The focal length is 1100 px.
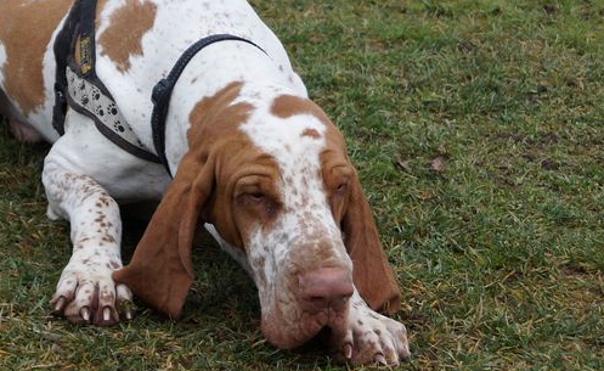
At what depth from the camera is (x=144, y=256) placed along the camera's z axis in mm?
3492

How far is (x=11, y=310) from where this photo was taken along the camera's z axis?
3668 mm

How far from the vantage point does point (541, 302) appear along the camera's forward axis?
3.76 meters

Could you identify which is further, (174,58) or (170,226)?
(174,58)

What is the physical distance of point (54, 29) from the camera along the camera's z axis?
465cm

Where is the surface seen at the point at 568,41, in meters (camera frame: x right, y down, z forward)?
(1.55, -0.84, 6.42)

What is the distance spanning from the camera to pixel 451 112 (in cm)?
553

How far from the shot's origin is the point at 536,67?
6.03 meters

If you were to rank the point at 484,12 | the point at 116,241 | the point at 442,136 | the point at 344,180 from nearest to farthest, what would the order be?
the point at 344,180 → the point at 116,241 → the point at 442,136 → the point at 484,12

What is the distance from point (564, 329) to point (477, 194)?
1.10m

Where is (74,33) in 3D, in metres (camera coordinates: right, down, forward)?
(-0.90, -0.60, 4.41)

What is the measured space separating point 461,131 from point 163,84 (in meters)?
1.80

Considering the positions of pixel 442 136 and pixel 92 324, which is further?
pixel 442 136

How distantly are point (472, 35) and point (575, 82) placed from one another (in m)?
0.87

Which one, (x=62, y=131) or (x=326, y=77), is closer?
(x=62, y=131)

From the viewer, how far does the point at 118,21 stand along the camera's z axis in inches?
169

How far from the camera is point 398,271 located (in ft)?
13.1

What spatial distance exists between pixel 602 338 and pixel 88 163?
201 centimetres

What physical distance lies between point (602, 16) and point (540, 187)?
259cm

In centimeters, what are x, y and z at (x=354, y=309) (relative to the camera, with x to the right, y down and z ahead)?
(16, 39, 346)

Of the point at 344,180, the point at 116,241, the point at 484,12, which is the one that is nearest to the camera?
the point at 344,180

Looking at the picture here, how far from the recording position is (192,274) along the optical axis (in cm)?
359

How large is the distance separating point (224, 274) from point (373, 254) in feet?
2.19
